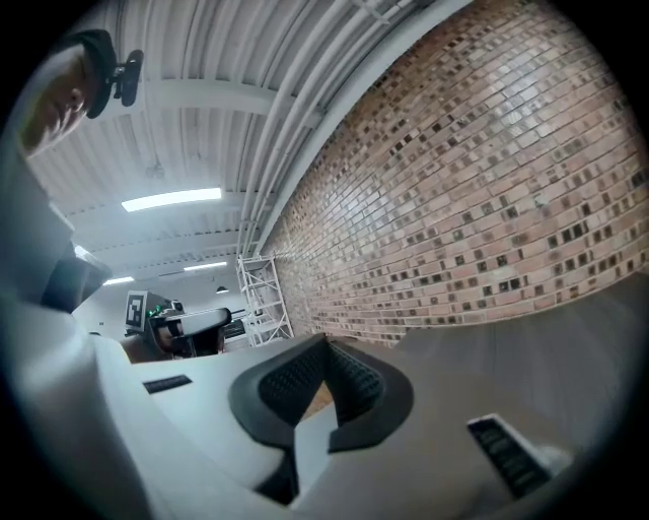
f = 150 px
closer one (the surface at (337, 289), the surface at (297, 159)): the surface at (337, 289)
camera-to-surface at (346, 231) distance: 1.25 m
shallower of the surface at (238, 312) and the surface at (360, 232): the surface at (360, 232)
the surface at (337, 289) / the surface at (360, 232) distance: 0.63 m
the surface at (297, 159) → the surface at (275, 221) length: 1.19 m
